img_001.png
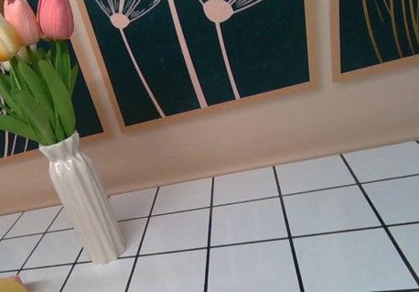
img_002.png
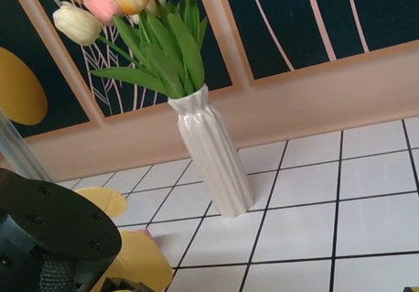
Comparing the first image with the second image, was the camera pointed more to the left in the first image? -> no
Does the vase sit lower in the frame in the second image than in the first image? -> no
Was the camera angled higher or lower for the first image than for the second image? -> higher
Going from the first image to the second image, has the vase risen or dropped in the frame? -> risen
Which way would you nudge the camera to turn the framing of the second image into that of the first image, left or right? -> right
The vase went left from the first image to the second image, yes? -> no
